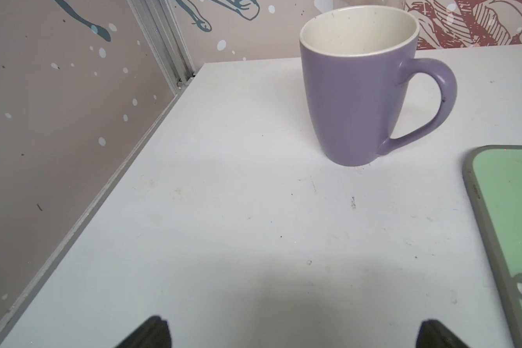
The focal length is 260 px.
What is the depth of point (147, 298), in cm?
19.1
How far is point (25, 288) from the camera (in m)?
0.263
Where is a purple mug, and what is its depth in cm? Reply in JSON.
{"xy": [358, 43], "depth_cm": 22.1}
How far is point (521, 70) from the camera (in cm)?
30.2
